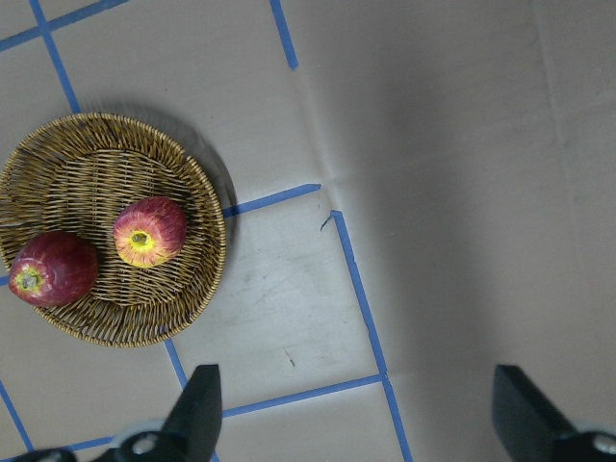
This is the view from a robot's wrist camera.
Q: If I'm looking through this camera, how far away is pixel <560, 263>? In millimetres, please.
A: 482
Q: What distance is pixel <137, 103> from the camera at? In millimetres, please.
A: 468
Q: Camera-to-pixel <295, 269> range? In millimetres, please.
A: 502
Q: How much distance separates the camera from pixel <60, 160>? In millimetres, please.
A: 477
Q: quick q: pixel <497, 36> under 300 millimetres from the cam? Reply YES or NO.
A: NO.
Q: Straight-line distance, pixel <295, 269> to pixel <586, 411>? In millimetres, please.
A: 379
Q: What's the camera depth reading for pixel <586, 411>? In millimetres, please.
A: 522
